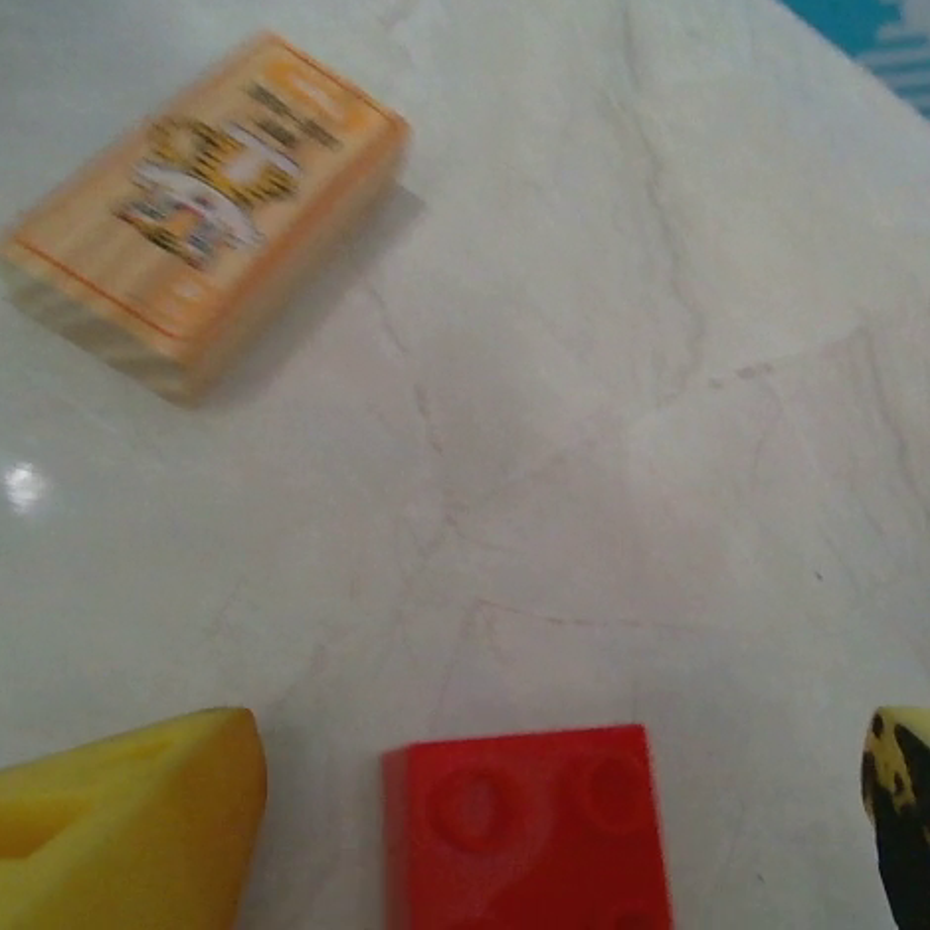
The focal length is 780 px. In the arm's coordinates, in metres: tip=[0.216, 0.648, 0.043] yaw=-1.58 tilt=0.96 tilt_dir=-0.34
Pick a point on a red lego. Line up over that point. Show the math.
Red lego: at (523, 832)
Where the gripper would land: (561, 751)
Offset right in the picture ≈ -0.005 m
Offset up in the picture ≈ -0.009 m
Picture right, in the arm's axes = (cos(yaw), sin(yaw)) = (cos(-1.58), sin(-1.58)) = (-0.009, -1.000)
Picture up, in the arm's axes = (-sin(yaw), cos(yaw)) = (1.000, -0.009)
Move = offset right × picture right + offset up × picture up = -0.005 × (-0.009, -1.000) + (-0.009) × (1.000, -0.009) = (-0.009, 0.005) m
New position = tip + move = (0.216, 0.648) + (-0.009, 0.005) = (0.207, 0.653) m
Length of the move = √((-0.009)² + 0.005²) = 0.010 m
Lined up before moving (within 0.02 m)? 0.010 < 0.02, so yes
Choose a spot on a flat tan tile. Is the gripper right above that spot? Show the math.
Flat tan tile: at (206, 188)
Where the gripper would land: (561, 751)
Offset right in the picture ≈ -0.052 m
Offset up in the picture ≈ 0.079 m
Picture right, in the arm's axes = (cos(yaw), sin(yaw)) = (cos(-1.58), sin(-1.58)) = (-0.009, -1.000)
Picture up, in the arm's axes = (-sin(yaw), cos(yaw)) = (1.000, -0.009)
Move = offset right × picture right + offset up × picture up = -0.052 × (-0.009, -1.000) + 0.079 × (1.000, -0.009) = (0.079, 0.051) m
New position = tip + move = (0.216, 0.648) + (0.079, 0.051) = (0.295, 0.699) m
Length of the move = √(0.079² + 0.051²) = 0.094 m
Lined up (within 0.02 m)? 0.094 ≥ 0.02, so no
